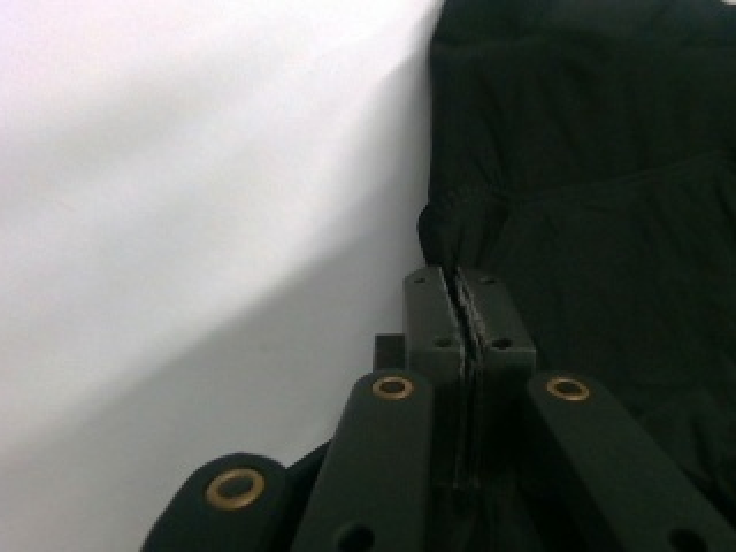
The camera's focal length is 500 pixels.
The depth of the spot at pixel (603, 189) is 20 cm.
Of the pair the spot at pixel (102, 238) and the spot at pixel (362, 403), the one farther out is the spot at pixel (102, 238).
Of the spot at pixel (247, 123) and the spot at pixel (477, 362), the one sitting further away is the spot at pixel (247, 123).
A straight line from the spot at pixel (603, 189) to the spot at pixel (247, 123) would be 14 cm long.
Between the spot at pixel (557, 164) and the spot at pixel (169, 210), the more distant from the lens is the spot at pixel (557, 164).
